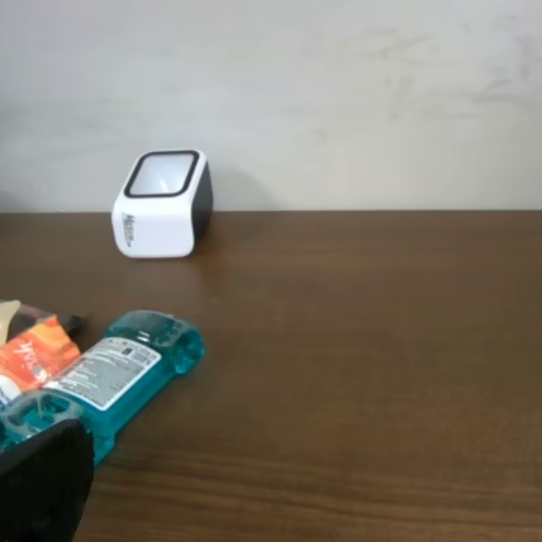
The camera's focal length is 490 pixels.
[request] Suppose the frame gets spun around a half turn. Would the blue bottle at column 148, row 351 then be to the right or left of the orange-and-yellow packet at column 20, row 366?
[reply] left
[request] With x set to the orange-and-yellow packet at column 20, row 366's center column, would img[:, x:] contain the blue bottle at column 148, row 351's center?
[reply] yes
